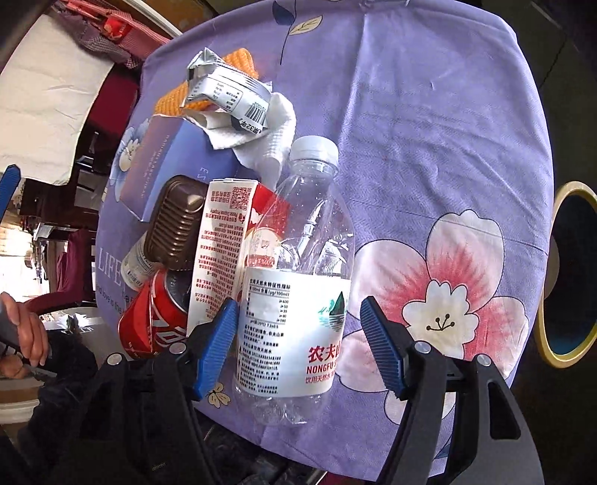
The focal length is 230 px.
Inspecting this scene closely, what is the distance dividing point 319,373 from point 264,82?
0.845ft

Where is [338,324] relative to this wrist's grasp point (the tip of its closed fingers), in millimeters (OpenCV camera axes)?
(21, 4, -15)

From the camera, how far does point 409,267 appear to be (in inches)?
5.63

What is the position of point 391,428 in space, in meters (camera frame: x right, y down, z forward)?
(0.080, 0.152, 0.135)

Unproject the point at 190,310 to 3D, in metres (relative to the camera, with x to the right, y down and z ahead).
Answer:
(-0.070, 0.043, 0.139)

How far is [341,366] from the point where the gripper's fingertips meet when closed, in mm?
68

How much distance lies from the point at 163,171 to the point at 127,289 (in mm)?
223

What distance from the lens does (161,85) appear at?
27.7cm

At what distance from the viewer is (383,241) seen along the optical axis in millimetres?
151

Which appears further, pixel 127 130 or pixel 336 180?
pixel 127 130

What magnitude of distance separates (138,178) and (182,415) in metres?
0.160

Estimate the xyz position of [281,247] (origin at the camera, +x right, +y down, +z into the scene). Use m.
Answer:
(-0.007, 0.001, 0.116)

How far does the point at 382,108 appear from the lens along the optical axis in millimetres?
153

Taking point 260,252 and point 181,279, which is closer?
point 260,252

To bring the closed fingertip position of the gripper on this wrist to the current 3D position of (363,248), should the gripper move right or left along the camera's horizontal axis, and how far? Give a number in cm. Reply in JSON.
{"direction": "right", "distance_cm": 4.6}

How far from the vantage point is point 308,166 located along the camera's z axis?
0.132m

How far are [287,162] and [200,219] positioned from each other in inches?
2.70

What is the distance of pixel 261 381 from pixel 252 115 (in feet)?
0.569

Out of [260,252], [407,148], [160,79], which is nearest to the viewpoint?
[260,252]

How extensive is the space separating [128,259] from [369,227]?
222 mm

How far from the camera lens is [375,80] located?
15.5 centimetres

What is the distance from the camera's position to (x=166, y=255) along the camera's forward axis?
138mm

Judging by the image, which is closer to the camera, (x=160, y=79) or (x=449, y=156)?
(x=449, y=156)

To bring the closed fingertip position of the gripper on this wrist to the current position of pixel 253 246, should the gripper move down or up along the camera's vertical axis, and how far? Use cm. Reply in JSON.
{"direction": "up", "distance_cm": 3.6}

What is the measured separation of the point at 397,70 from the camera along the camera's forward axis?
14.8cm

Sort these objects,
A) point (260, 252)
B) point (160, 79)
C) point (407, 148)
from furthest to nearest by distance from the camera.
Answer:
point (160, 79) > point (407, 148) > point (260, 252)

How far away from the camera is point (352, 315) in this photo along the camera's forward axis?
0.154 metres
